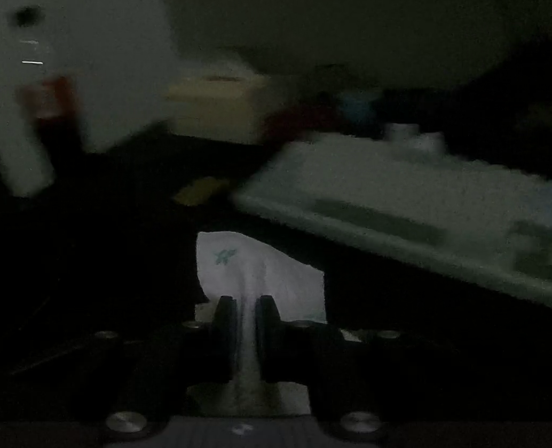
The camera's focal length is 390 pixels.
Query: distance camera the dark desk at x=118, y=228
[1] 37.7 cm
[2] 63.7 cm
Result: 1
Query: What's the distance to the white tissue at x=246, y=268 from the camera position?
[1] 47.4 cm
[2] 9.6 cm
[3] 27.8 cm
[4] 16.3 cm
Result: 4
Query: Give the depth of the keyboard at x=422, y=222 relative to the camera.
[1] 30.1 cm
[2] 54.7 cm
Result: 1
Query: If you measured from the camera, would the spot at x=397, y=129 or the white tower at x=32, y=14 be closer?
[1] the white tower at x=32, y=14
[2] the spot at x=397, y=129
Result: 1
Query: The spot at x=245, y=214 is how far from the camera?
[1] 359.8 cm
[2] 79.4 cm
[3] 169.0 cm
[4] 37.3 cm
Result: 4
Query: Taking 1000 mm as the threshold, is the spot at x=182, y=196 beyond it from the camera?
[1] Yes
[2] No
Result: 2
